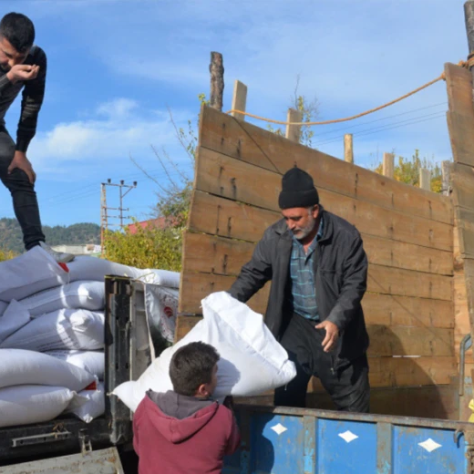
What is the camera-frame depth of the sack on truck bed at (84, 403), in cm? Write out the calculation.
Edge pixels: (67, 408), (105, 408)
Actual size parallel to the image plane ≈ 18.8 cm
Size in pixels = 105 − 67 = 38 px
Focal length ≈ 790 px
Depth = focal length × actual size ÷ size in pixels = 790 × 18.8 ÷ 38 = 390.8 cm
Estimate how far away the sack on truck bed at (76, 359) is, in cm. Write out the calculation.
Edge pixels: (45, 352), (104, 354)
Actual size parallel to the image plane ≈ 31.9 cm
Size in pixels = √((104 − 45)² + (354 − 352)²) = 59 px
Depth = focal length × actual size ÷ size in pixels = 790 × 31.9 ÷ 59 = 427.1 cm
